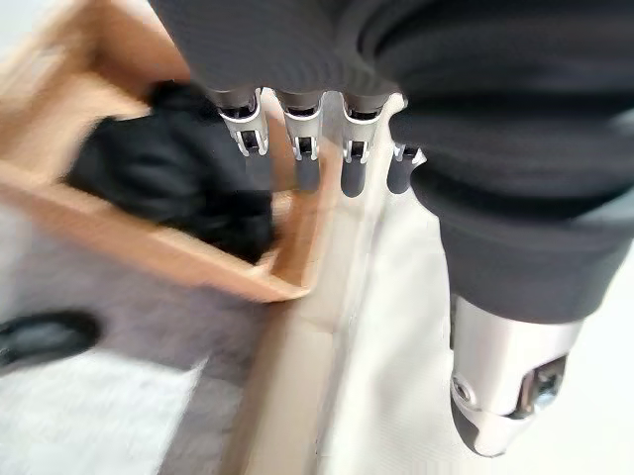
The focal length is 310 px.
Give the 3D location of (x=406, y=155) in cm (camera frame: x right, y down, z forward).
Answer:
(3.6, -4.3, 13.1)

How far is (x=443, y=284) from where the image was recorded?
41.4 cm

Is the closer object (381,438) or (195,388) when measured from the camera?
(381,438)

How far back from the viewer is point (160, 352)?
510 mm

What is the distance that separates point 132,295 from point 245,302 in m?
0.193

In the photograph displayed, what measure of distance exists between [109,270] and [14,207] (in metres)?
0.181

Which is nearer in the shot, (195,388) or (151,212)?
(151,212)

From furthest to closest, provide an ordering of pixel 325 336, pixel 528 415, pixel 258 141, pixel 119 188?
pixel 325 336, pixel 119 188, pixel 258 141, pixel 528 415

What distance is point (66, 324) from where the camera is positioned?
435mm

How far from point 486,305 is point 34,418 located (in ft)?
1.917

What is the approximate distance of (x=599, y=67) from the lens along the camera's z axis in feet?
0.135

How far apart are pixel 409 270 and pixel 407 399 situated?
6.80 inches

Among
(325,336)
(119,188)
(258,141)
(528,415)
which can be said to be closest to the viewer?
(528,415)

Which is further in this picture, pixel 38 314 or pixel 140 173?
pixel 38 314

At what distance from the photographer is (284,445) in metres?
0.369

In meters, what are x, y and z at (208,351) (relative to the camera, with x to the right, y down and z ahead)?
(-0.206, 0.173, 0.553)

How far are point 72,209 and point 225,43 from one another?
1.084 ft

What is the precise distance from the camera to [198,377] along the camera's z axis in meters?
0.535

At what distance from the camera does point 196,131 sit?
35.1cm

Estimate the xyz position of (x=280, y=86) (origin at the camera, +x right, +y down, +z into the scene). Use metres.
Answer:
(-0.012, -0.046, 0.084)

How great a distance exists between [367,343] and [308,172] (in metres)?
0.301

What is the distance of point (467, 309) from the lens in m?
0.065

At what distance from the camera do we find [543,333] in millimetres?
57
